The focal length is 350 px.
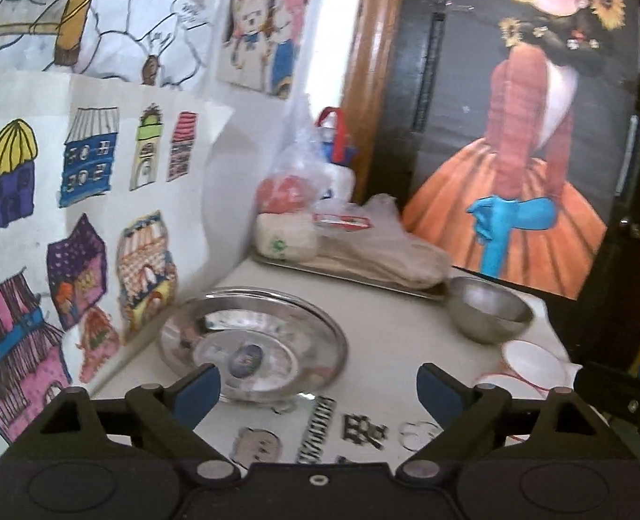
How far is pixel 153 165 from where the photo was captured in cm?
25.8

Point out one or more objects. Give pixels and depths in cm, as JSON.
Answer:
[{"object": "steel plate", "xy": [254, 341], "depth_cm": 32.6}, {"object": "tray", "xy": [362, 279], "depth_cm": 48.7}]

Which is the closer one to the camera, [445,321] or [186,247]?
[186,247]

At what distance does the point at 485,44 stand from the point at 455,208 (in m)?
0.448

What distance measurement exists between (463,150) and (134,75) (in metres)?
0.786

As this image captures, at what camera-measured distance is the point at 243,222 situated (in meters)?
0.491

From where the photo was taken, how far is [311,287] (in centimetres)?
46.6

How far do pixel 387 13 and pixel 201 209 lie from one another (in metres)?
0.505

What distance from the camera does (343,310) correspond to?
42.8cm

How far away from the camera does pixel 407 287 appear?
487mm

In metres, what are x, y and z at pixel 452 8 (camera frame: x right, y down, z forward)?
(0.328, -0.638, 0.670)

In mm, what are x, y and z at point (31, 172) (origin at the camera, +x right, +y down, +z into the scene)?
(-156, -51, 138)

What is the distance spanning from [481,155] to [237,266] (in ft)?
2.186

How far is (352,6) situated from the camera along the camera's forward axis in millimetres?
538

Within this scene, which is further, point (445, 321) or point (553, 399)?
point (445, 321)

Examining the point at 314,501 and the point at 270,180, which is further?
the point at 270,180

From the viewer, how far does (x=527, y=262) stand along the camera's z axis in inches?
33.99

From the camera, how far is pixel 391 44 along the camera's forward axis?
55.8 cm
